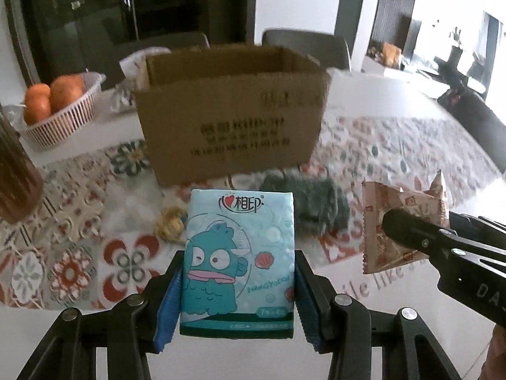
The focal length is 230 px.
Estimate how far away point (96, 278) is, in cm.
23.5
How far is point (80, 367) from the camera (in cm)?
4.5
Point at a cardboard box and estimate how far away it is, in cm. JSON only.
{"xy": [223, 110], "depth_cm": 24.3}
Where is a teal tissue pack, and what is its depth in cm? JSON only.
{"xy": [237, 277], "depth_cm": 9.7}
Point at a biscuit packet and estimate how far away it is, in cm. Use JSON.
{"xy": [384, 254], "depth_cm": 12.9}
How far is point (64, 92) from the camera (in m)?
0.341
